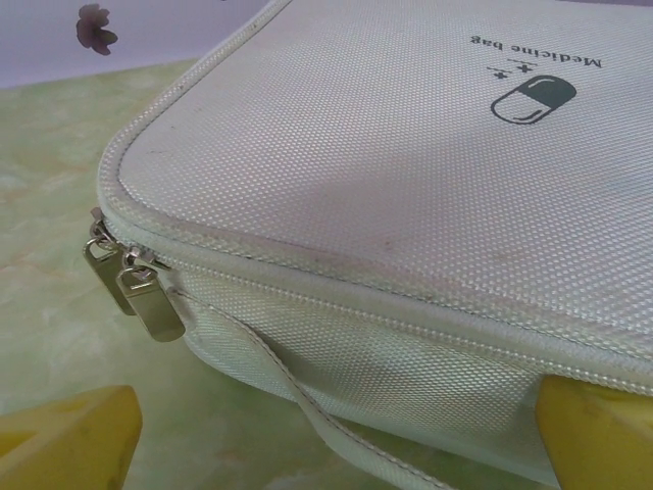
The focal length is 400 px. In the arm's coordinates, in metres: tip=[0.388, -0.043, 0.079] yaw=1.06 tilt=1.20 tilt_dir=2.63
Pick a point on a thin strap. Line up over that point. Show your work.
Thin strap: at (321, 421)
Spot straight below the gripper: (336, 450)
Offset right in the picture ≈ -0.004 m
Offset up in the picture ≈ 0.008 m
Picture right, in the arm's axes = (cos(yaw), sin(yaw)) = (cos(1.06), sin(1.06)) = (0.489, 0.872)
Picture up, in the arm's axes = (-sin(yaw), cos(yaw)) = (-0.872, 0.489)
Move = offset right · picture right + offset up · picture up = -0.004 · (0.489, 0.872) + 0.008 · (-0.872, 0.489) = (-0.009, 0.000) m
Goal = tip + move = (0.388, -0.043) + (-0.009, 0.000) = (0.379, -0.043) m
Distance to move = √((-0.009)² + 0.000²) = 0.009 m
Lined up to begin with (within 0.02 m)? 0.009 < 0.02, so yes
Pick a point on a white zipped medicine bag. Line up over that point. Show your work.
White zipped medicine bag: at (408, 153)
Spot straight below the gripper: (336, 450)
Offset right in the picture ≈ 0.022 m
Offset up in the picture ≈ 0.061 m
Picture right, in the arm's axes = (cos(yaw), sin(yaw)) = (cos(1.06), sin(1.06)) = (0.489, 0.872)
Picture up, in the arm's axes = (-sin(yaw), cos(yaw)) = (-0.872, 0.489)
Move = offset right · picture right + offset up · picture up = 0.022 · (0.489, 0.872) + 0.061 · (-0.872, 0.489) = (-0.042, 0.049) m
Goal = tip + move = (0.388, -0.043) + (-0.042, 0.049) = (0.346, 0.006) m
Distance to move = √((-0.042)² + 0.049²) = 0.065 m
Lined up to begin with (within 0.02 m)? 0.065 ≥ 0.02, so no
